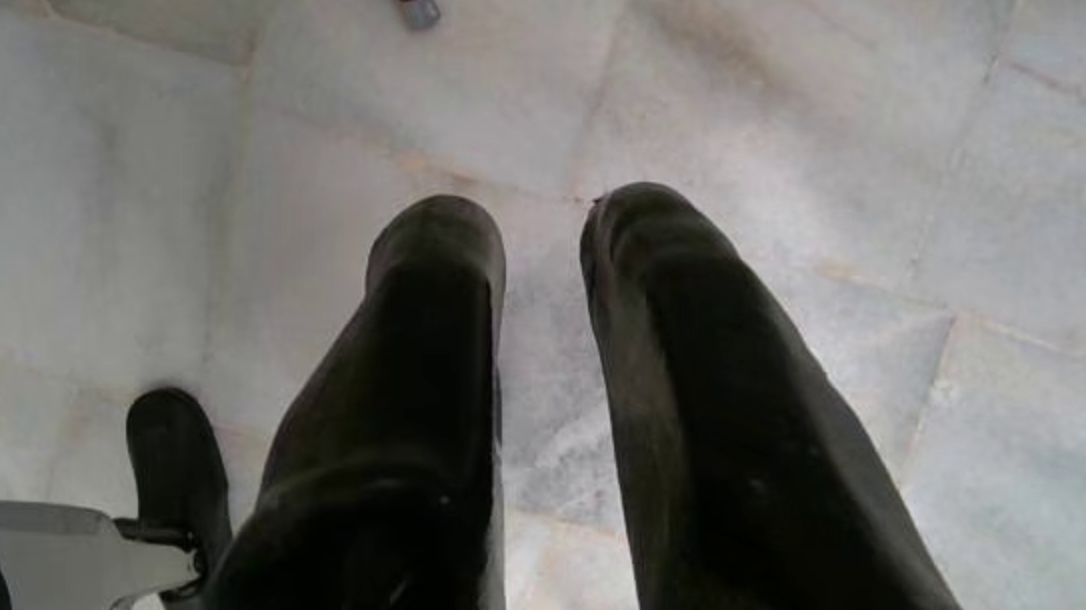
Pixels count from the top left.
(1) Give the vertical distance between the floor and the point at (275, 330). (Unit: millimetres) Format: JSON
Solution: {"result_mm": 0}
